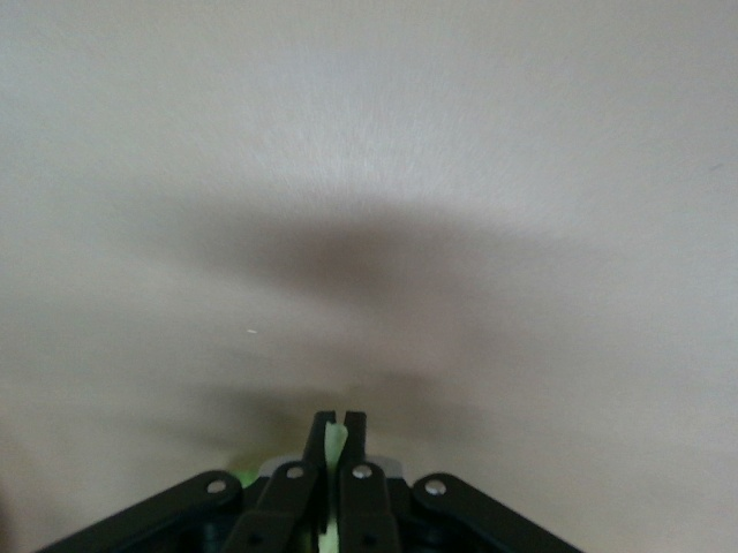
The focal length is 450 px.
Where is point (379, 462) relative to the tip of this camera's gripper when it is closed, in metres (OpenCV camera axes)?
(0.014, 0.018, 0.023)

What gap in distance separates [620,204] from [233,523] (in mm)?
181

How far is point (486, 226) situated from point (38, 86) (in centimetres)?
19.1

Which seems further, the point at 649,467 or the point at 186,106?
the point at 649,467

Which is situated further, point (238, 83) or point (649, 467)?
point (649, 467)

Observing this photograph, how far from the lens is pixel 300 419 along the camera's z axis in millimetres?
201

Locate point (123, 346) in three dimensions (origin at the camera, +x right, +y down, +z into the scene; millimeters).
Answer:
(-110, 30, 196)

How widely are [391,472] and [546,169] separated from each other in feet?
0.444

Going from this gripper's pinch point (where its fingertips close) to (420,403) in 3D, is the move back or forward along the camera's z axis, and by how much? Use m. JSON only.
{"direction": "forward", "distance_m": 0.035}

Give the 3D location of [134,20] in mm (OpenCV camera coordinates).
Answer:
(-94, -102, 175)

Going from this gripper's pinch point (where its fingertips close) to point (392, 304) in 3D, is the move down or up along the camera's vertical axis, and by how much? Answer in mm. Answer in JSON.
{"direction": "up", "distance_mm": 48}

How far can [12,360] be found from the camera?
0.649 feet

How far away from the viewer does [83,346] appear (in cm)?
19.7

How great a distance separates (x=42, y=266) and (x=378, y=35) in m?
0.172

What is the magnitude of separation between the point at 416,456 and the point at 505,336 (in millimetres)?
68

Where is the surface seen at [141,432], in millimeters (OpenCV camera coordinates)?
(-106, 71, 203)

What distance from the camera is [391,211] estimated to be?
0.609 ft

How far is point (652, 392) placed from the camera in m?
0.197

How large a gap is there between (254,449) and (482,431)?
0.104 meters

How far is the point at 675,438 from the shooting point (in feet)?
0.656

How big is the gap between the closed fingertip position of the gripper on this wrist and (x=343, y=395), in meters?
0.036

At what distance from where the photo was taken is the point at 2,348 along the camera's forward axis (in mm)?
197

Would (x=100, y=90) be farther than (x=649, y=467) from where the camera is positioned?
No

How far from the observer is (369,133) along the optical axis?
181 mm

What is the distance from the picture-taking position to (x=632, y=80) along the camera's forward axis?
0.176 metres
